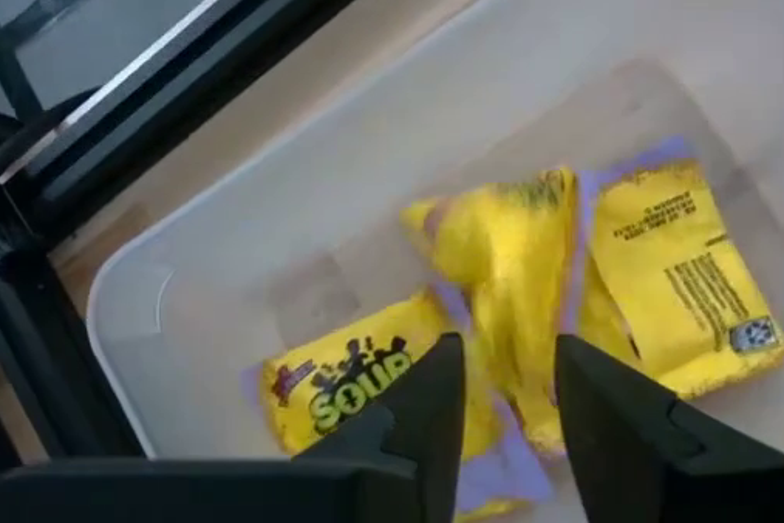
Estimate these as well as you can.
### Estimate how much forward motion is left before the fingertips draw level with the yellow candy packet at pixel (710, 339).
About 0.033 m

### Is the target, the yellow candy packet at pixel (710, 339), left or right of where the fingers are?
Right

